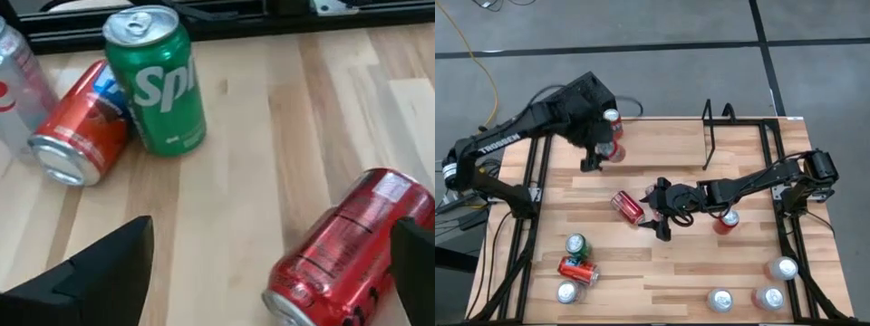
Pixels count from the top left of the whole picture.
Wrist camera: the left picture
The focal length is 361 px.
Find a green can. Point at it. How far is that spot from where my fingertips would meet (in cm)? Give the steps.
Where the fingertips would meet: at (275, 233), depth ≈ 10.9 cm
Green can: at (154, 78), depth ≈ 26.7 cm
Forward = object depth − fingertip depth = 26.7 − 10.9 = 15.8 cm
Right of the fingertips ≈ -7.5 cm
Down from the fingertips ≈ -8.8 cm
Straight-line distance = √(forward² + right² + down²) = √(15.8² + (-7.5)² + (-8.8)²) = 19.6 cm
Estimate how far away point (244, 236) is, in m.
0.286
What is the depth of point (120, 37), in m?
0.256
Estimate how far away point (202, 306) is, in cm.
25.4
